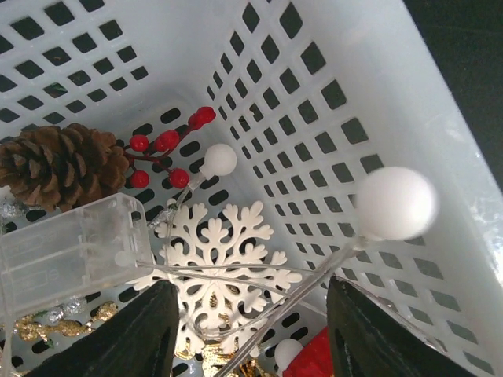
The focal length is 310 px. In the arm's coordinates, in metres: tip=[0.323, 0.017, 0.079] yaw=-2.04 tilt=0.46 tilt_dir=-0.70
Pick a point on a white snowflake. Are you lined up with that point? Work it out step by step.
White snowflake: pixel (212, 302)
Where the gripper would land: (242, 255)
Error right in the picture ≈ -0.016 m
Error up in the picture ≈ -0.024 m
Picture right, in the arm's axes = (cos(yaw), sin(yaw)) = (cos(-2.04), sin(-2.04)) = (-0.452, -0.892)
Picture up, in the arm's axes = (-sin(yaw), cos(yaw)) = (0.892, -0.452)
Move = error right * picture right + error up * picture up = -0.016 * (-0.452, -0.892) + (-0.024) * (0.892, -0.452) = (-0.014, 0.025) m
Target = tip + move = (0.323, 0.017) + (-0.014, 0.025) = (0.309, 0.042) m
Length of the move = sqrt((-0.014)^2 + 0.025^2) = 0.029 m
Lined up (within 0.02 m)? 0.029 >= 0.02, so no
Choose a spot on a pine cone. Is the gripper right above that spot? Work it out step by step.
Pine cone: pixel (67, 168)
Where the gripper would land: (242, 255)
Error right in the picture ≈ -0.069 m
Error up in the picture ≈ 0.041 m
Picture right, in the arm's axes = (cos(yaw), sin(yaw)) = (cos(-2.04), sin(-2.04)) = (-0.452, -0.892)
Picture up, in the arm's axes = (-sin(yaw), cos(yaw)) = (0.892, -0.452)
Move = error right * picture right + error up * picture up = -0.069 * (-0.452, -0.892) + 0.041 * (0.892, -0.452) = (0.068, 0.043) m
Target = tip + move = (0.323, 0.017) + (0.068, 0.043) = (0.391, 0.060) m
Length of the move = sqrt(0.068^2 + 0.043^2) = 0.080 m
Lined up (within 0.02 m)? 0.080 >= 0.02, so no
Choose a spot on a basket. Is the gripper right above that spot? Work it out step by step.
Basket: pixel (327, 92)
Where the gripper would land: (242, 255)
Error right in the picture ≈ 0.015 m
Error up in the picture ≈ 0.058 m
Picture right, in the arm's axes = (cos(yaw), sin(yaw)) = (cos(-2.04), sin(-2.04)) = (-0.452, -0.892)
Picture up, in the arm's axes = (-sin(yaw), cos(yaw)) = (0.892, -0.452)
Move = error right * picture right + error up * picture up = 0.015 * (-0.452, -0.892) + 0.058 * (0.892, -0.452) = (0.045, -0.040) m
Target = tip + move = (0.323, 0.017) + (0.045, -0.040) = (0.368, -0.023) m
Length of the move = sqrt(0.045^2 + (-0.040)^2) = 0.060 m
Lined up (within 0.02 m)? 0.060 >= 0.02, so no
